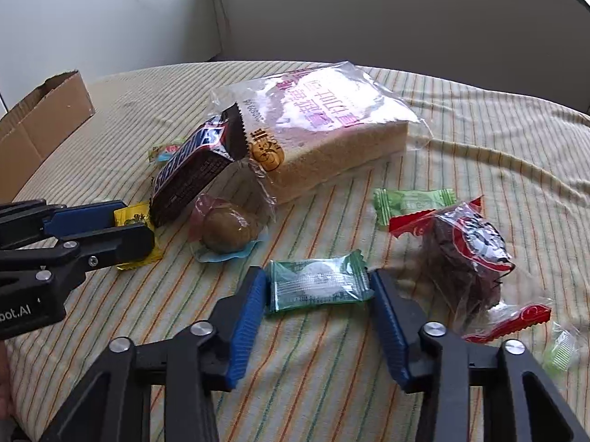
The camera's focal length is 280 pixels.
Point to a green wrapped candy. (317, 286)
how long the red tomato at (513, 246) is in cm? I can't tell, because I don't see any red tomato.
Give the pixel coordinates of the red-wrapped dark cake. (467, 257)
Give a pixel on a light green candy, and its distance along the optical axis in cm. (412, 200), 14.8 centimetres
